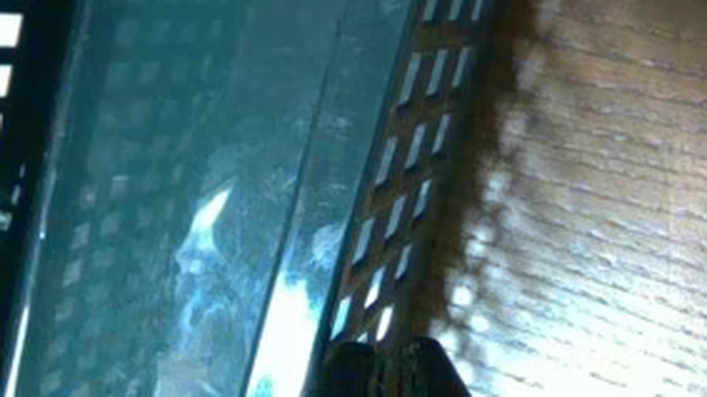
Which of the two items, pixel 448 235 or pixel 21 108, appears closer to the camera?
pixel 448 235

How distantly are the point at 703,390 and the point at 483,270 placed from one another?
47 mm

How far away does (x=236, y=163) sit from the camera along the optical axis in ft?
0.591

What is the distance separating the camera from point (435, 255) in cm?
17.2

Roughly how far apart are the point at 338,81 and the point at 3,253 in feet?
0.451

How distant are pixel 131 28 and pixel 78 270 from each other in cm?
6.2

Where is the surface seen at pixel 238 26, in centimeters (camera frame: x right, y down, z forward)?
(-2.5, -3.8, 17.4)

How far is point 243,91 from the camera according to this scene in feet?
0.578

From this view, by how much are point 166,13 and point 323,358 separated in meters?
0.105

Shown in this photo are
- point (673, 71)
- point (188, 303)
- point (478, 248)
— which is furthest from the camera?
point (188, 303)

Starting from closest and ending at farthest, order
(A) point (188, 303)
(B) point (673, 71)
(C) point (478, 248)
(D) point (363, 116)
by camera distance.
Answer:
(D) point (363, 116) < (B) point (673, 71) < (C) point (478, 248) < (A) point (188, 303)

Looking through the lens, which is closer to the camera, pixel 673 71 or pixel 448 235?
pixel 673 71

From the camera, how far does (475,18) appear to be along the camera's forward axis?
143 mm

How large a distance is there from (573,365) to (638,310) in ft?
0.058

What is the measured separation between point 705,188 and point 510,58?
0.044 m

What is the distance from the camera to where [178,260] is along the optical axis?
0.191 m

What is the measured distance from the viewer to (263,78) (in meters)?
0.174

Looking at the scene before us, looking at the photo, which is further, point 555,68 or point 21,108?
point 21,108

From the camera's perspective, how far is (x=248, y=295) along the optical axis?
184 mm

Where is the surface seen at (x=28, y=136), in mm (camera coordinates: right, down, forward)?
(-78, -15, 197)

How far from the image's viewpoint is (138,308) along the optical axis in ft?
0.652

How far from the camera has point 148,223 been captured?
0.193 m

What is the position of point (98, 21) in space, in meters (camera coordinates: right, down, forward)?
(-0.060, -0.042, 0.190)
